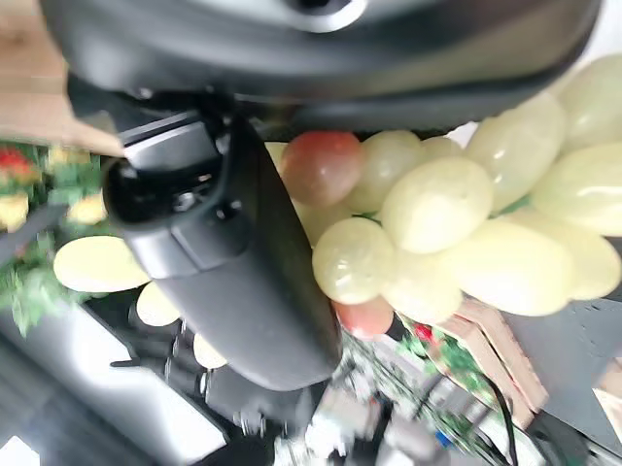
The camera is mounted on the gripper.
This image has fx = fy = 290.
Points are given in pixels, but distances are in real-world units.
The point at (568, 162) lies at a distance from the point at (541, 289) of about 3.7 cm.
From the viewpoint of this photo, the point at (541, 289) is 7.5 cm away.
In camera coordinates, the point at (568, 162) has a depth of 8.1 cm.
